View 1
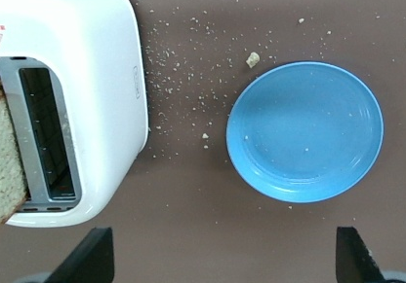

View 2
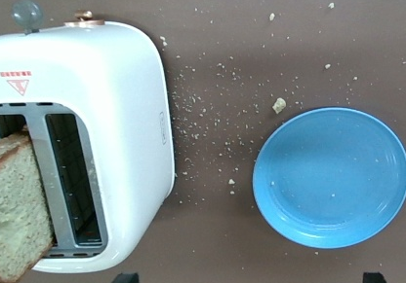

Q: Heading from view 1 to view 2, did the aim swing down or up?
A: up
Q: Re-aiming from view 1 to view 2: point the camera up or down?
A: up
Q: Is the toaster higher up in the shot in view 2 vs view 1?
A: no
